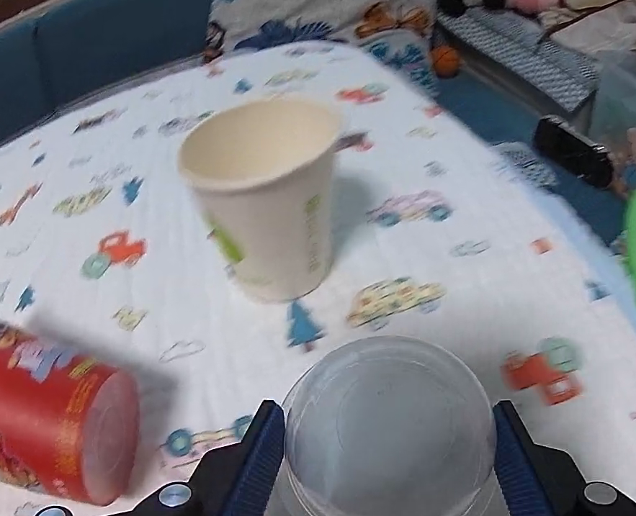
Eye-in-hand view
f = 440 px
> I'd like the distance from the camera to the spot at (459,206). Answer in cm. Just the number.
27
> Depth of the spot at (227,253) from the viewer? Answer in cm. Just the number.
20
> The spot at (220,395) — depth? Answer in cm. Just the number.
19
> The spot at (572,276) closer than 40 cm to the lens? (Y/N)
Y
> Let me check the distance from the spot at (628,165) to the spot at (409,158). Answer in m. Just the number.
0.63
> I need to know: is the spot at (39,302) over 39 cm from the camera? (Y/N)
N
